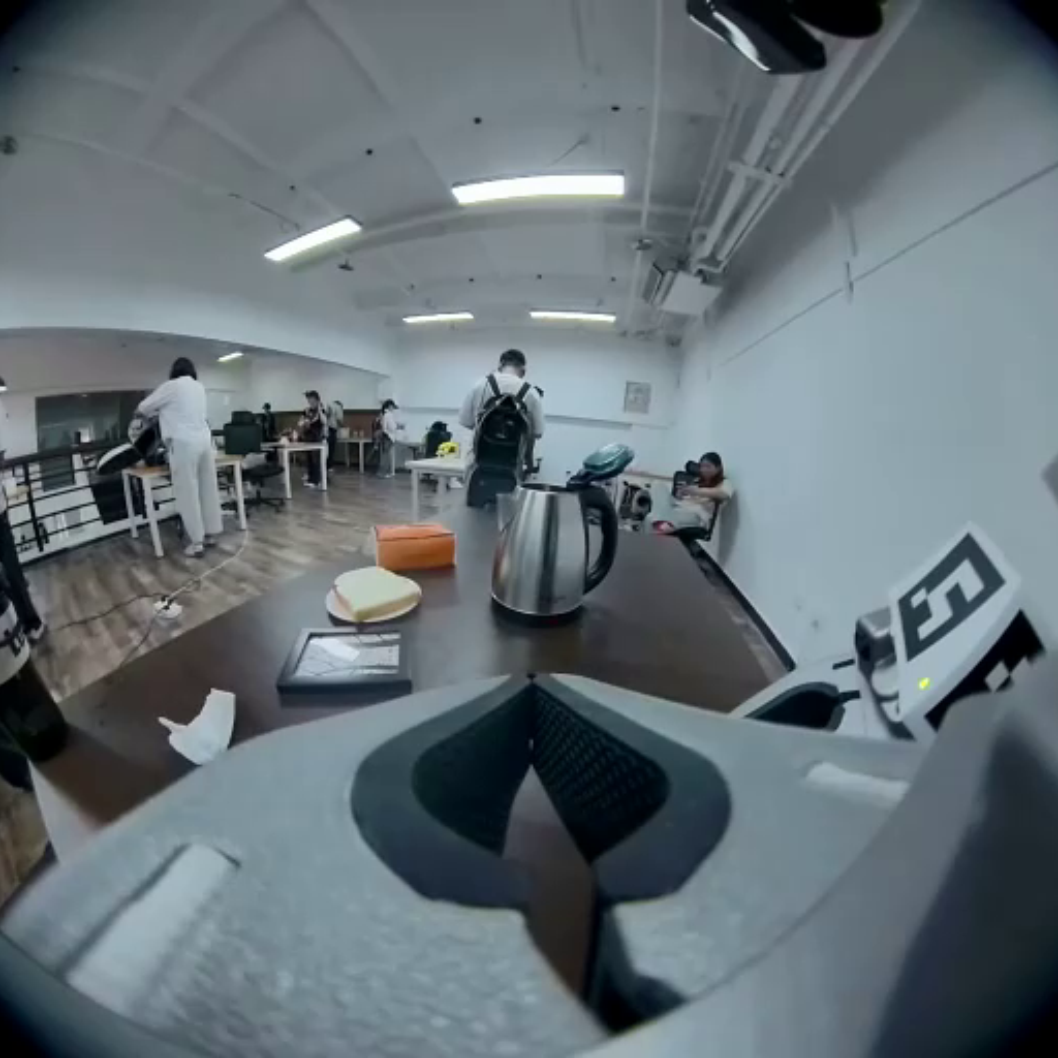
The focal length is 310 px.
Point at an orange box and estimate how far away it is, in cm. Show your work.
Pixel: (414, 544)
Opposite edges: (377, 547), (453, 547)
Span in pixels = 453 - 377 = 76 px
Real span ≈ 15.1 cm
Depth = focal length * real span / span in pixels = 310 * 15.1 / 76 = 61.6 cm
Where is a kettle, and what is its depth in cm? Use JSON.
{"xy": [546, 548], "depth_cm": 46.7}
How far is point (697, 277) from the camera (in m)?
2.315
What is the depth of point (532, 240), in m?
2.508
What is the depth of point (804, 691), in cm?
14.1
